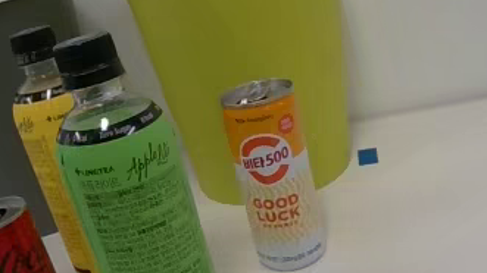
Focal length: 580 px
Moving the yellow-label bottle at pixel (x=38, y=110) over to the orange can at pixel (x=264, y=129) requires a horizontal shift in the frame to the right.
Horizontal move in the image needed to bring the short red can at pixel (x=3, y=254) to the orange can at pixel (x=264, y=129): right.
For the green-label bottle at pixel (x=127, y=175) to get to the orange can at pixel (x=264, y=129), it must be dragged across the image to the right.
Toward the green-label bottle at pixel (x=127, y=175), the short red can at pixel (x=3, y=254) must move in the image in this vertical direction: up.
